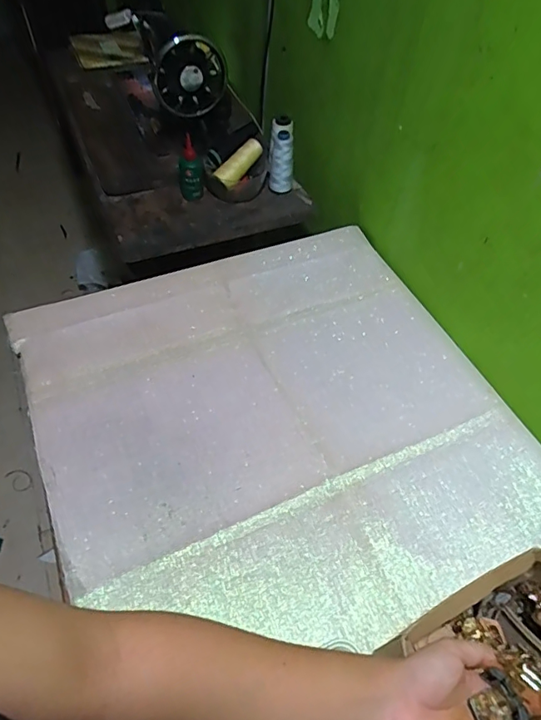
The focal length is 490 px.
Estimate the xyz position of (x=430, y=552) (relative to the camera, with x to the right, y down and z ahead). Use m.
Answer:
(0.184, 0.221, 0.560)

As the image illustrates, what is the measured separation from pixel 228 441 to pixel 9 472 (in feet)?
3.459

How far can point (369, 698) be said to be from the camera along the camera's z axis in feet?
1.140

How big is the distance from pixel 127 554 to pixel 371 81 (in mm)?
785

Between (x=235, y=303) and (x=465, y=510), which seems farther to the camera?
(x=235, y=303)

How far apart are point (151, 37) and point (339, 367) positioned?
38.06 inches

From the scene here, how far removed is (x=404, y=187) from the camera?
0.776m

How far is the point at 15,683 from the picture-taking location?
0.239 m

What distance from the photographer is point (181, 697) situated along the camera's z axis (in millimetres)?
306

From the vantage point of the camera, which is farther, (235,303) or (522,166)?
(235,303)

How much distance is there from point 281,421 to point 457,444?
23.3cm

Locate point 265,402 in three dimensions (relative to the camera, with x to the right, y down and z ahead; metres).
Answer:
(-0.007, 0.059, 0.674)

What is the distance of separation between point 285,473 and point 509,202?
0.427 meters

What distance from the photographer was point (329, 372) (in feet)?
2.340

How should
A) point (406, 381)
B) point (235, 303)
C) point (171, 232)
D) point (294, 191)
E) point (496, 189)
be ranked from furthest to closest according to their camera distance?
point (294, 191)
point (171, 232)
point (235, 303)
point (406, 381)
point (496, 189)

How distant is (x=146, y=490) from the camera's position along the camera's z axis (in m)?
0.590

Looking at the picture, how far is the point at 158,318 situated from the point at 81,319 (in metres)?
0.115

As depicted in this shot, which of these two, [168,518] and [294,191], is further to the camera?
[294,191]

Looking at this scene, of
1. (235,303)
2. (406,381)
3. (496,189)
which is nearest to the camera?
(496,189)

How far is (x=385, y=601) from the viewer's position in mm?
525

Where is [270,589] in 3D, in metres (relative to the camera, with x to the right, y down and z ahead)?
(0.000, 0.248, 0.528)

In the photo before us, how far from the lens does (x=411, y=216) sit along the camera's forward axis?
2.583ft

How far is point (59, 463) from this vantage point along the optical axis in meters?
0.602
